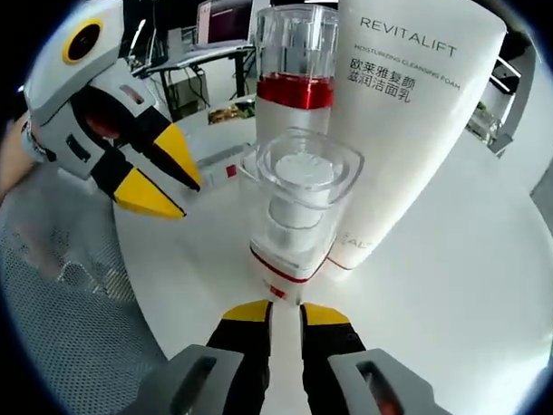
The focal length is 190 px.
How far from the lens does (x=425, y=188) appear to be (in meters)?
0.215

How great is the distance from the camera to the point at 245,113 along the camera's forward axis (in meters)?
0.339

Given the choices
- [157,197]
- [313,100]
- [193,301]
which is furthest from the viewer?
[193,301]

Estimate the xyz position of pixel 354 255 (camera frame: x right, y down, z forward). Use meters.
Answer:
(0.045, 0.027, 0.102)

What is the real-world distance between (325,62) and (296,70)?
0.013m

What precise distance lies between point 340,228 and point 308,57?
8.4 cm

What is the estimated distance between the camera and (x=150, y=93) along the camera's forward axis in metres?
0.099

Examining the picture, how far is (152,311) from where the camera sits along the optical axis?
0.121 meters

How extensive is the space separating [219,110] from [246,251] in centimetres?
33.5

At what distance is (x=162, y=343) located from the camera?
0.340 ft

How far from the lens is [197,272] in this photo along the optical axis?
14.6cm

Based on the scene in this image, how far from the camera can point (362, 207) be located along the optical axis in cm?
7.7

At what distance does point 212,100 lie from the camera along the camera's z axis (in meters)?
1.592

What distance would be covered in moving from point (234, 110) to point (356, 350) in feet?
1.340

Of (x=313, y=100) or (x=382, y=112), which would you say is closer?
(x=382, y=112)

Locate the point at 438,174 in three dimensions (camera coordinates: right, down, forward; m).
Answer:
(0.279, -0.062, 0.242)

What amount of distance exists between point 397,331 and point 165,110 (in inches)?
70.49

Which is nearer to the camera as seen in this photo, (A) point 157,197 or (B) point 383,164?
(B) point 383,164

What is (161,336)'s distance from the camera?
0.108 metres

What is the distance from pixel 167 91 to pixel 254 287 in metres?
1.588

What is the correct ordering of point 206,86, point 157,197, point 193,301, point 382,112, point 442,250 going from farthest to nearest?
point 206,86 > point 442,250 > point 193,301 > point 157,197 > point 382,112

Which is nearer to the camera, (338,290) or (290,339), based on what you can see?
(290,339)

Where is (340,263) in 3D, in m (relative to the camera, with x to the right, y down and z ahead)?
(0.041, 0.036, 0.116)
